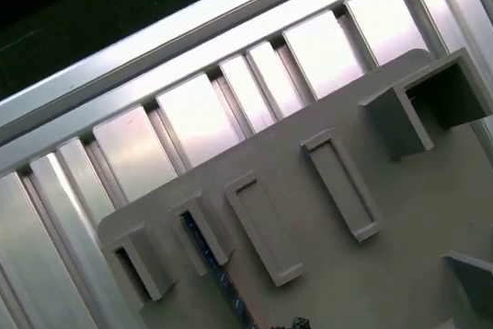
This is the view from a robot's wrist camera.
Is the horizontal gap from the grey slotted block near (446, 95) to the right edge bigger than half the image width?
no

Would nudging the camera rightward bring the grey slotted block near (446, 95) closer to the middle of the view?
yes

